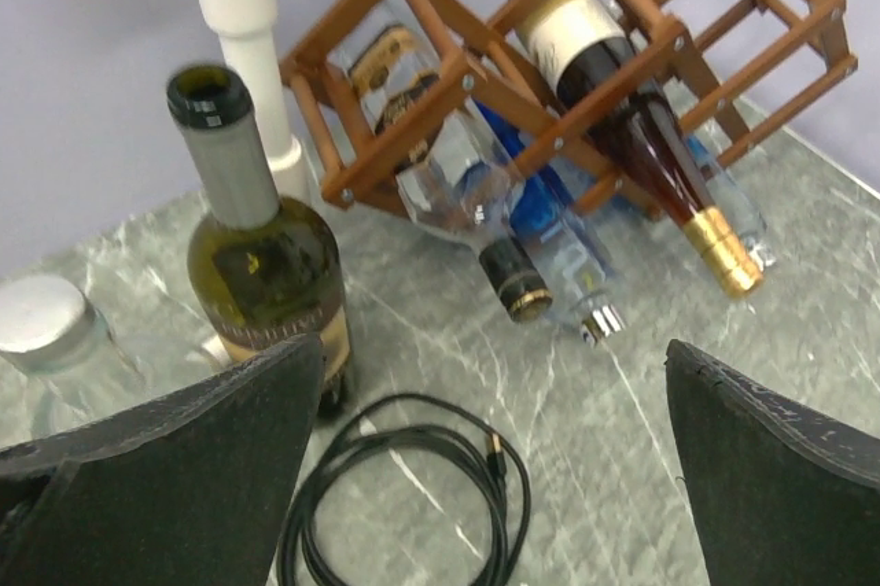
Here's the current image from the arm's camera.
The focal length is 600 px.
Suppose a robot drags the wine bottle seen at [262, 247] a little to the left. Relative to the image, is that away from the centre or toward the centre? away from the centre
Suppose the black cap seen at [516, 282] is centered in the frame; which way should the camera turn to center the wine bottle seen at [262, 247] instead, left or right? left
